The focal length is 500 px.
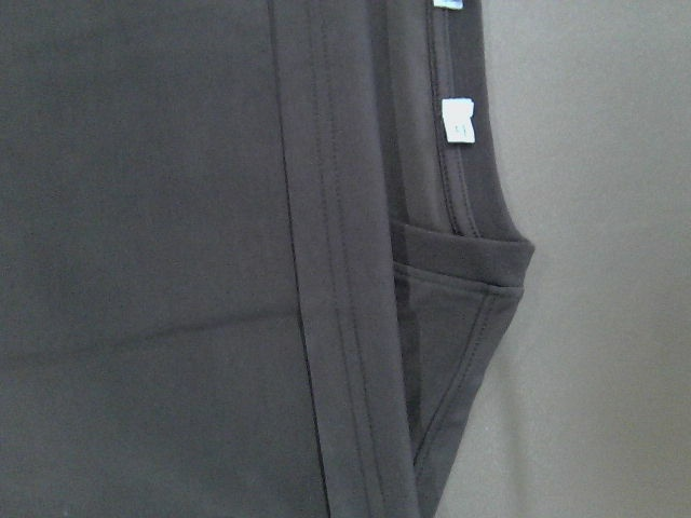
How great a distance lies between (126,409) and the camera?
0.630 feet

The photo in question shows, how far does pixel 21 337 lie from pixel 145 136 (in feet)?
0.300

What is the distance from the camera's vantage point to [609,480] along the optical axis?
0.198m

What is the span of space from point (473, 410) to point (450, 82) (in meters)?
0.133

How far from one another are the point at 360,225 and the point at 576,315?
9.5 cm

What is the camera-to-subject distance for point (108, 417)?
19.2 centimetres

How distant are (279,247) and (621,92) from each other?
15.6 centimetres

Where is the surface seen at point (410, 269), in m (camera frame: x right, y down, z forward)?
(0.026, 0.005, 0.199)

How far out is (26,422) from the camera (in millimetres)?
190

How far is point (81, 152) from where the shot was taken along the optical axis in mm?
198

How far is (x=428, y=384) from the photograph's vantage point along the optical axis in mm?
197

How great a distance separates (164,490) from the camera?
7.51 inches

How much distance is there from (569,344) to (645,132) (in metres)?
0.094

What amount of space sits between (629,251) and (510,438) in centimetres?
9.0

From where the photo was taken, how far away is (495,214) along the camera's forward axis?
20.2cm

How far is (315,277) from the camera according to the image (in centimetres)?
19.7

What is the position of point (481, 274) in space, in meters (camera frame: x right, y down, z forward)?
(0.053, 0.007, 0.199)

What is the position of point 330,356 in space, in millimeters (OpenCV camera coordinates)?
(-6, 39, 195)
